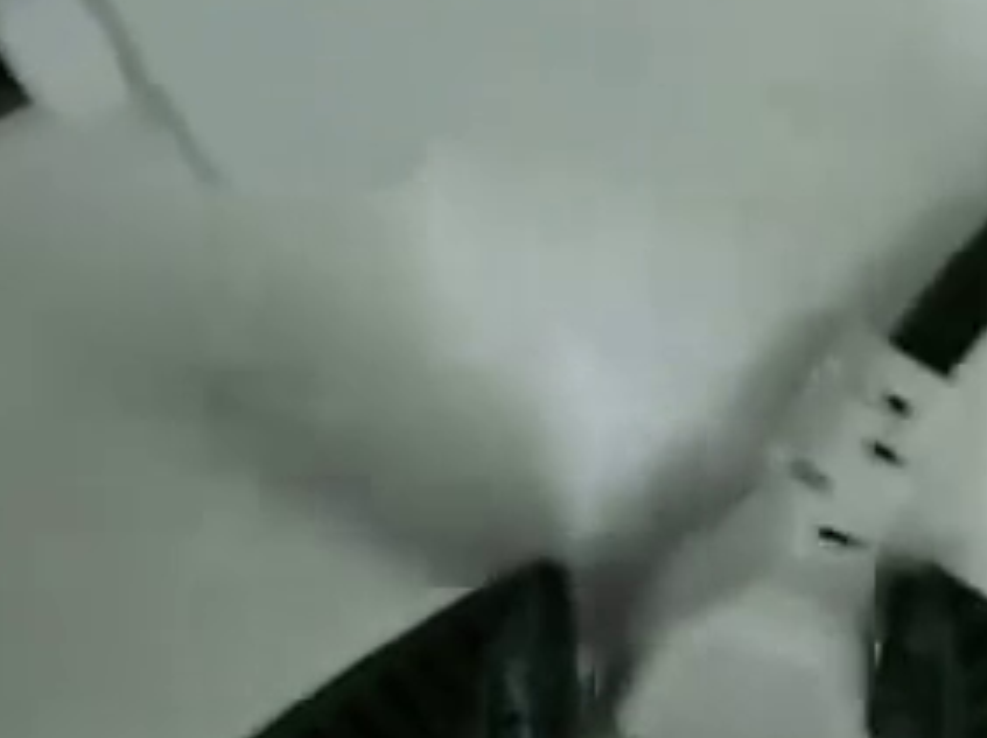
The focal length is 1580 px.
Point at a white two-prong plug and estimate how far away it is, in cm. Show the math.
Location: (740, 715)
Opposite edges: (631, 623), (869, 680)
Size in the image = √((869 − 631)² + (680 − 623)²) = 245 px
Actual size ≈ 1.9 cm
Distance = focal length × actual size / size in the image = 1580 × 1.9 / 245 = 12.3 cm
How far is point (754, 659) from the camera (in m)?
0.120
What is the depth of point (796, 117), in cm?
10.5
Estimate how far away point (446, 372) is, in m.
0.115
